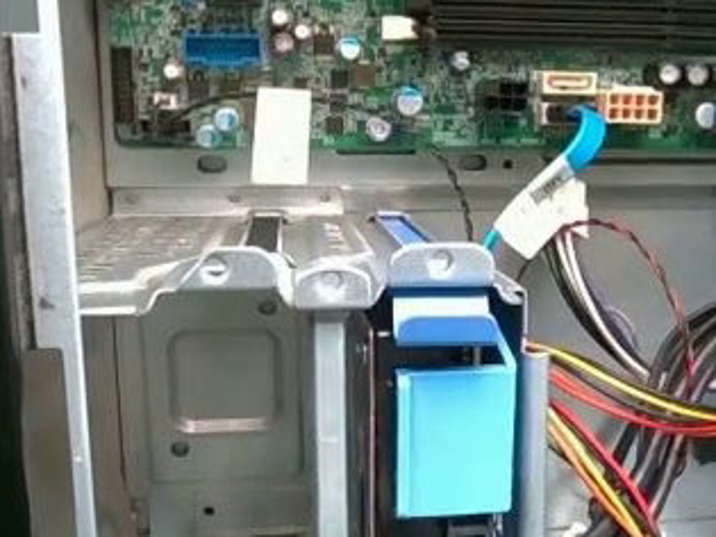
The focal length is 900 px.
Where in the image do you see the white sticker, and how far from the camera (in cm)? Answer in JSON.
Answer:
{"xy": [282, 135], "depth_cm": 22.4}

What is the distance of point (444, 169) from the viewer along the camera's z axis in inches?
11.59

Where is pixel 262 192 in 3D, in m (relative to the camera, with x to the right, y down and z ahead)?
(-0.030, -0.024, 0.293)

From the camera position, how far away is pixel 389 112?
28.2 centimetres

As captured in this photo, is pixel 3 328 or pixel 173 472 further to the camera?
pixel 173 472

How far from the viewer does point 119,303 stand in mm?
146

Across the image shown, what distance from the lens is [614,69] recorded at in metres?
0.284

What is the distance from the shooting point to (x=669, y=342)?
0.274 meters

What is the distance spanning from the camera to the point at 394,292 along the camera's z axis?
15.0 centimetres

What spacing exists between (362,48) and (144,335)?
118 millimetres

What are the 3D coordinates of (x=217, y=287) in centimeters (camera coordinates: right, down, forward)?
(-2.2, 0.3, 14.5)

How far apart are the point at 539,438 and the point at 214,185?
6.34 inches

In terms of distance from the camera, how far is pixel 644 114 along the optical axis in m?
0.279

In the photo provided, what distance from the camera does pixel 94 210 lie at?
269 mm

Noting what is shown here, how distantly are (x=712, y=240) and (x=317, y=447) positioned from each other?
0.210 meters

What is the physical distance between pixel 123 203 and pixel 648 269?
0.179 metres

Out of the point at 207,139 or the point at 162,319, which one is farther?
the point at 162,319

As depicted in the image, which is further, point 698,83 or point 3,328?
point 698,83
